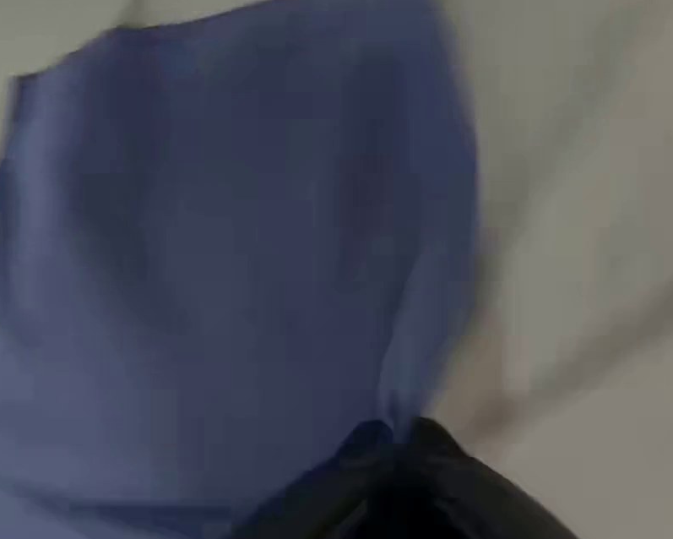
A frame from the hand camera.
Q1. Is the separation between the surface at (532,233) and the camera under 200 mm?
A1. yep

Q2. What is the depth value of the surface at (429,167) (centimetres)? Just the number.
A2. 12.0

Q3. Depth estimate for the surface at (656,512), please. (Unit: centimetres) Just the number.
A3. 9.1

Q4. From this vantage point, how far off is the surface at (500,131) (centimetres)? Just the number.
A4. 11.7

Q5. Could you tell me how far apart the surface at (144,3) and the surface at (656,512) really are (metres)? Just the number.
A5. 0.226

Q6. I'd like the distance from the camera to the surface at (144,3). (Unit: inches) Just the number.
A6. 5.9

